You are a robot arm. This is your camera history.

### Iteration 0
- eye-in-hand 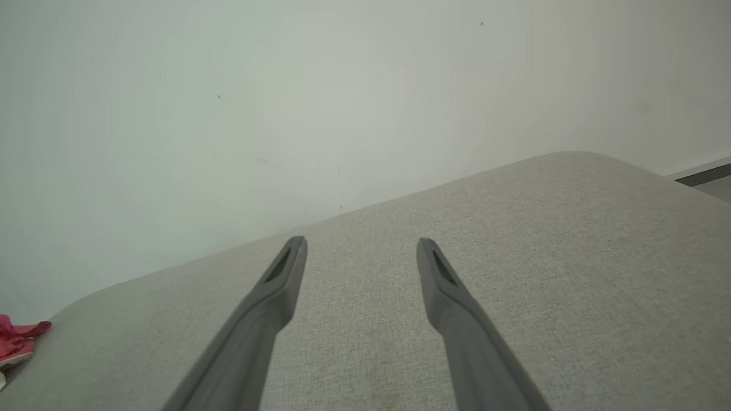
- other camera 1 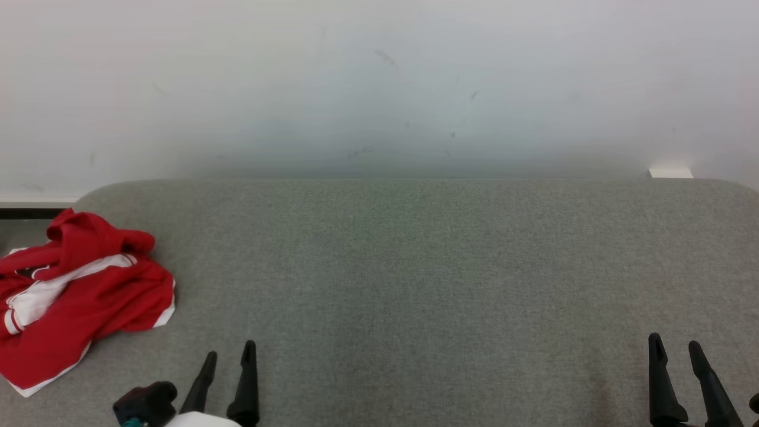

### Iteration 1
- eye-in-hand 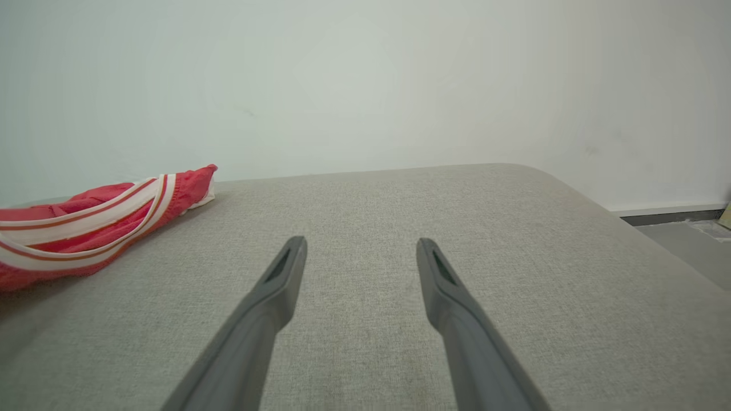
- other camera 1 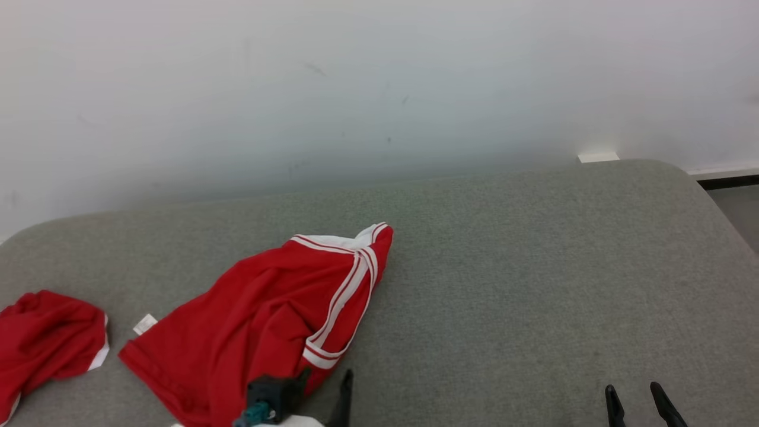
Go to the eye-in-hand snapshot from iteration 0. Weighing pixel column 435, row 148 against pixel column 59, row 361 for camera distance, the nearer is pixel column 59, row 361.
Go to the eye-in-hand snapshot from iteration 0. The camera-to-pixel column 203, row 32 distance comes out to 52.7 cm.
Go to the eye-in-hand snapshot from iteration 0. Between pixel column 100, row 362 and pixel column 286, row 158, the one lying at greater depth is pixel column 286, row 158.
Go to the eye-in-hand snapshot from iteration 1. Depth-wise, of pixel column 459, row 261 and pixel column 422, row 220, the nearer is pixel column 459, row 261.
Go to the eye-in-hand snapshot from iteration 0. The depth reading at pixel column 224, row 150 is 64.5 cm.
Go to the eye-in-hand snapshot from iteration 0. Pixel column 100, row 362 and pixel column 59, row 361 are 12.3 cm apart.
